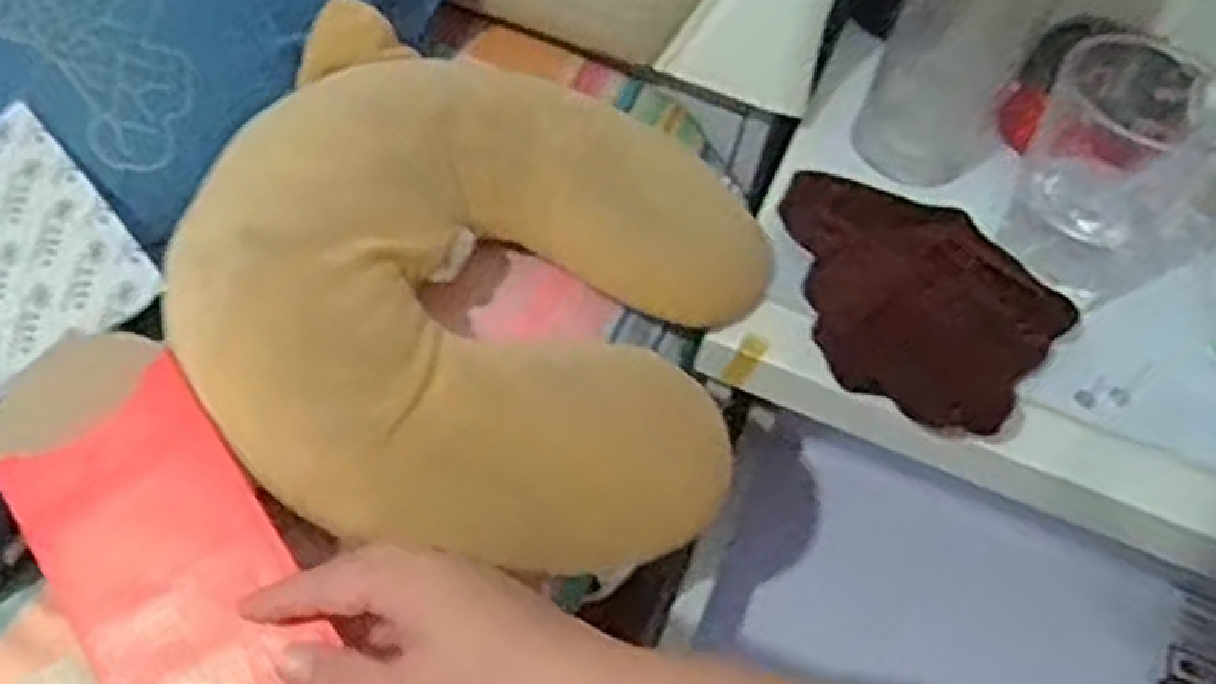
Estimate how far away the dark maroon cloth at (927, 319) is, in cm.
61.3
